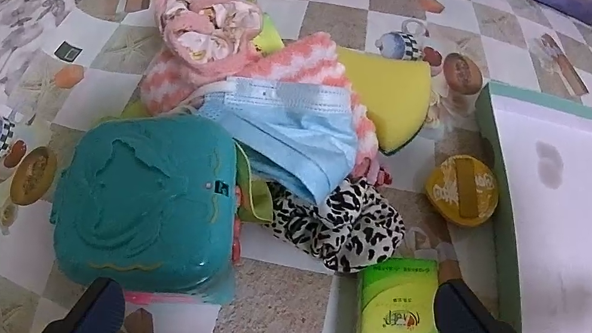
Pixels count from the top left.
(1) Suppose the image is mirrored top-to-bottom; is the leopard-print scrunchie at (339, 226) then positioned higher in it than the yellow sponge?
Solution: yes
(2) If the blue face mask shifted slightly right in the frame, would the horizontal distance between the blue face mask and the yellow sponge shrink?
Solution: yes
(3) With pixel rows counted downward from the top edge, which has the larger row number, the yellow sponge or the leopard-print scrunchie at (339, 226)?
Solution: the leopard-print scrunchie
